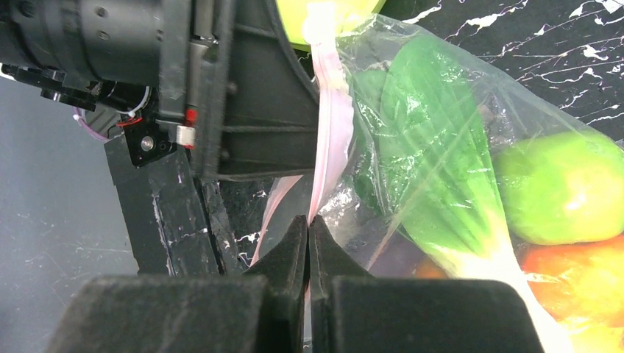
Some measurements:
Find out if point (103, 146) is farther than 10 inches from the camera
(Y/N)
Y
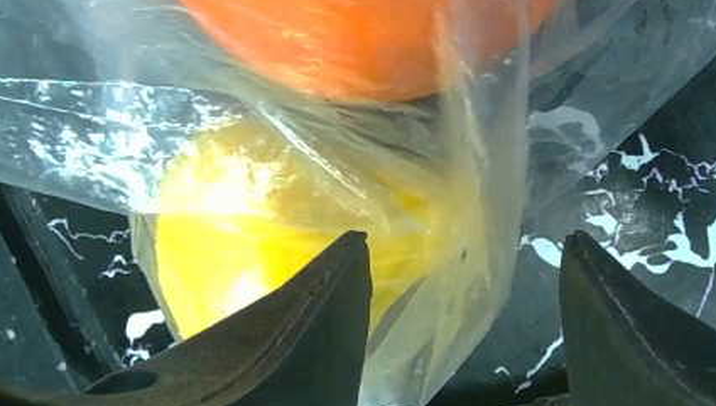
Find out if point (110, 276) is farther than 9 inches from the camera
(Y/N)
Y
